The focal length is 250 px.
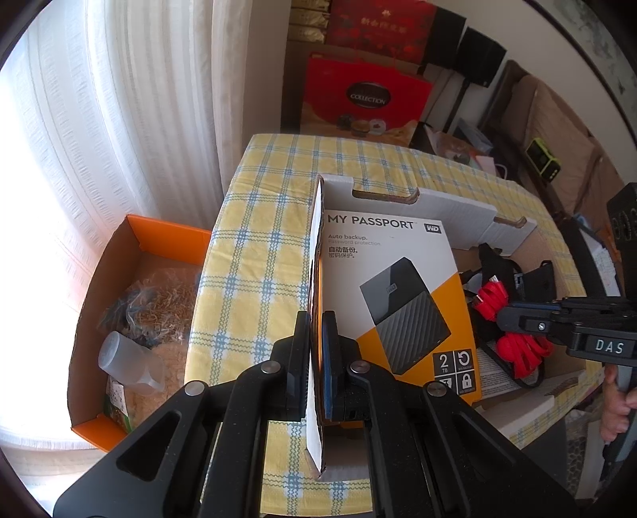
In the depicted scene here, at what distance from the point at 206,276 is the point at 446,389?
0.183m

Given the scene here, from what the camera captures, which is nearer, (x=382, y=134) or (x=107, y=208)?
(x=107, y=208)

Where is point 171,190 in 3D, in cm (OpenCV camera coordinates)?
(-23.7, -11.0, 34.1)

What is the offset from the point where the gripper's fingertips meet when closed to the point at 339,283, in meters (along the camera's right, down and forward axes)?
(0.014, -0.020, 0.015)

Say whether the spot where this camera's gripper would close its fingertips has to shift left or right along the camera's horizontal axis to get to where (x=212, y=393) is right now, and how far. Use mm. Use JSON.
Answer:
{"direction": "left", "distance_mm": 35}

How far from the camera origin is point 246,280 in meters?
0.188

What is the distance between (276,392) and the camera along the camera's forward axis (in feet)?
0.238

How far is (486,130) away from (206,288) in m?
1.249

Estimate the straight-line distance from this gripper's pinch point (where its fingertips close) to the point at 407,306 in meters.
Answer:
0.056

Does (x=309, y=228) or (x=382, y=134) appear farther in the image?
(x=382, y=134)

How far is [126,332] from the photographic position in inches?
9.76

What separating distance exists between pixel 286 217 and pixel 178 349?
21.8cm

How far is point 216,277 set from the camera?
186 mm

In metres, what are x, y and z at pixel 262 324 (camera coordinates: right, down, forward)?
(-0.039, 0.048, 0.171)

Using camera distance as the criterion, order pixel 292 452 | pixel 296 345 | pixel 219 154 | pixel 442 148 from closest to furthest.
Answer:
pixel 296 345 < pixel 292 452 < pixel 219 154 < pixel 442 148

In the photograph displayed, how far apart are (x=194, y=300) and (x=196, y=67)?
1.007ft

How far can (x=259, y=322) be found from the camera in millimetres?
172

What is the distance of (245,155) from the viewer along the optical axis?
0.275 m

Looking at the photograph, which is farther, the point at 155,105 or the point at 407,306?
the point at 155,105

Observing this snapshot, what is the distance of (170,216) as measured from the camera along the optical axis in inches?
15.13

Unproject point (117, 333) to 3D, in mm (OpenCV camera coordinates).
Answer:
(-238, 90, 213)

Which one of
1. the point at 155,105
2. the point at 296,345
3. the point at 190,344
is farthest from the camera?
the point at 155,105

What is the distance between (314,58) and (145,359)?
64.3 centimetres

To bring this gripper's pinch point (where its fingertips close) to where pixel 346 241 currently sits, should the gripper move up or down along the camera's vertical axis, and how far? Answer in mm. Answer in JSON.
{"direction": "up", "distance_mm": 46}

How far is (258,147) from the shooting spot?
0.932 feet

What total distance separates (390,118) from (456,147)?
29.0cm

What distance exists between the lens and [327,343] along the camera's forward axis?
0.092m
